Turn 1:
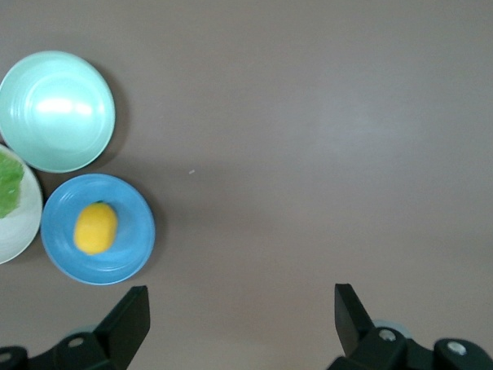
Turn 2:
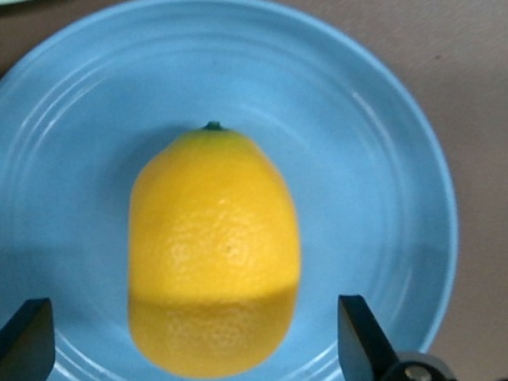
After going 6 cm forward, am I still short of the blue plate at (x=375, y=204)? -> nope
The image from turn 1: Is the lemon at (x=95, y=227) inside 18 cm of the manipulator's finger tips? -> nope
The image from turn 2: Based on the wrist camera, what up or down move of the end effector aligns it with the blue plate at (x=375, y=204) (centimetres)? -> 2.5 cm up
